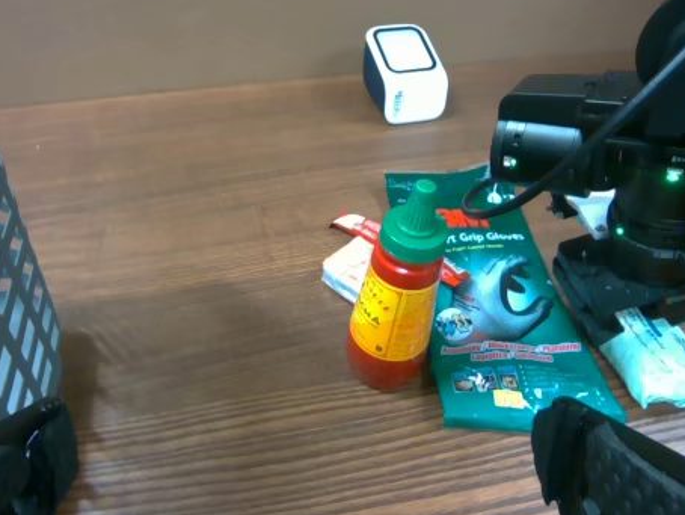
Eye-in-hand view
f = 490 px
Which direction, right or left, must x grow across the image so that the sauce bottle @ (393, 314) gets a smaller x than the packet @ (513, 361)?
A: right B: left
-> A
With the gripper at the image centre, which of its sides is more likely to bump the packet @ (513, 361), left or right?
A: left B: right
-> B
